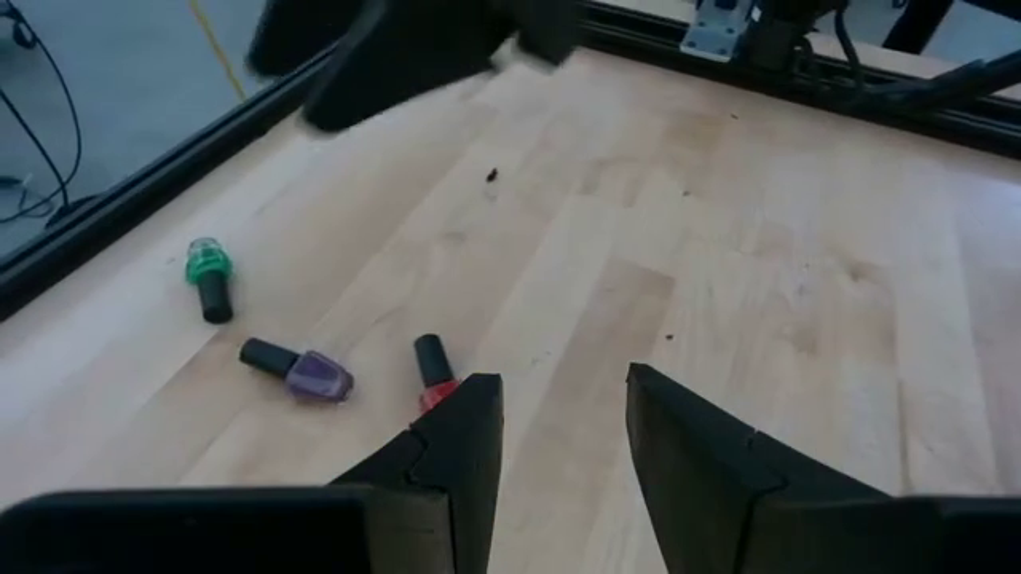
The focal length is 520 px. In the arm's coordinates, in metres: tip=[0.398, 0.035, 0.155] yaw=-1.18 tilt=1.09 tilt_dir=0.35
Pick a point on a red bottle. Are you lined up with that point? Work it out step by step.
Red bottle: at (431, 370)
Where the gripper would land if it went straight down: below the image
Error right in the image ≈ -0.044 m
Error up in the image ≈ 0.094 m
Image right, in the arm's axes = (cos(yaw), sin(yaw)) = (cos(-1.18), sin(-1.18)) = (0.381, -0.925)
Image up, in the arm's axes = (-sin(yaw), cos(yaw)) = (0.925, 0.381)
Move = error right × image right + error up × image up = -0.044 × (0.381, -0.925) + 0.094 × (0.925, 0.381) = (0.070, 0.077) m
Target = tip + move = (0.398, 0.035) + (0.070, 0.077) = (0.468, 0.112) m
Distance to move = √(0.070² + 0.077²) = 0.104 m
Lined up (within 0.02 m)? 0.104 ≥ 0.02, so no
